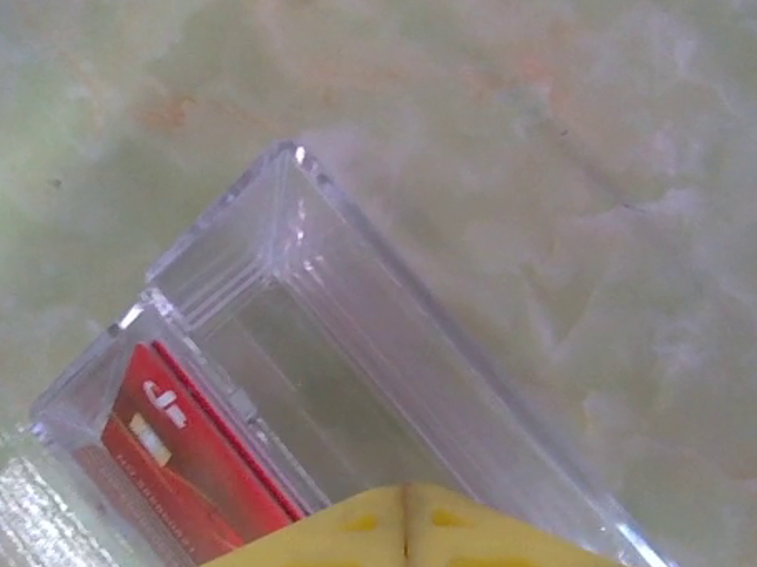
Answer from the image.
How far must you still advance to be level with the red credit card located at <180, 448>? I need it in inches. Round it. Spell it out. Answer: One inch
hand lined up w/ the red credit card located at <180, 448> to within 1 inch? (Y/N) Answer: N
